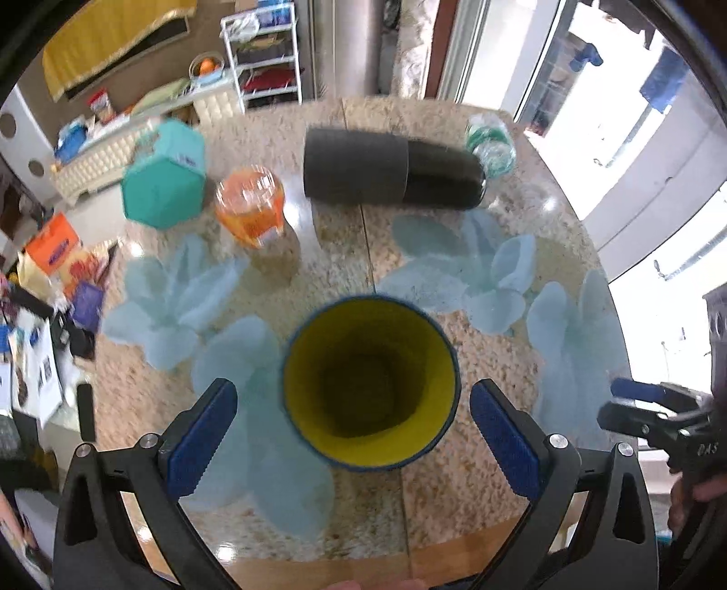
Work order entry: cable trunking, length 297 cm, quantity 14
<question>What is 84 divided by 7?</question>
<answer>12</answer>
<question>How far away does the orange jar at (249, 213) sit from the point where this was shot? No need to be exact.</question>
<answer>About 8 inches.</answer>
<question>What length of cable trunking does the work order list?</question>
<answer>The work order lists a length of 297 cm.</answer>
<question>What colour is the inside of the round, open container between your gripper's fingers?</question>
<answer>Yellow</answer>
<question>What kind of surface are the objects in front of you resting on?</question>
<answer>They are on a speckled, stone-like tabletop decorated with pale blue flower shapes.</answer>
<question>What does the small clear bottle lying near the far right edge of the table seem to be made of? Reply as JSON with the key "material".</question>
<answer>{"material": "clear plastic"}</answer>
